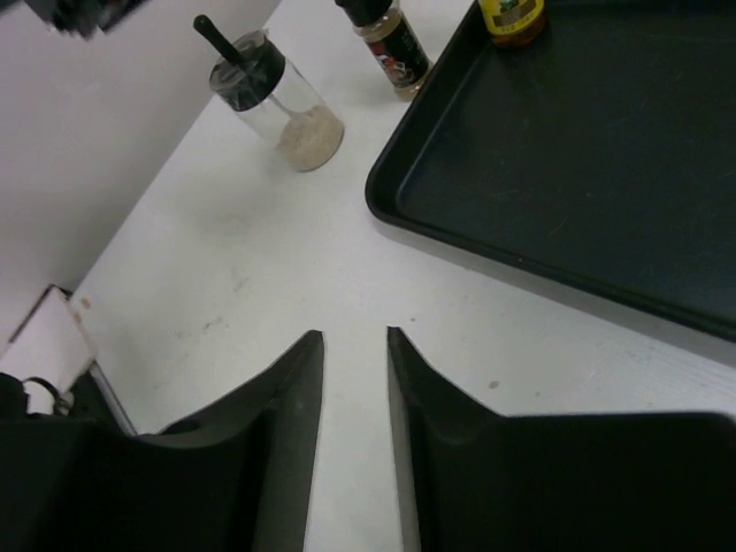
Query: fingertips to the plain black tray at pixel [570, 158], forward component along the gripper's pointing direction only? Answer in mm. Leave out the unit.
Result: 168
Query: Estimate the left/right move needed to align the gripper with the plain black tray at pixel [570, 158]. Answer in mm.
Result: right by 137
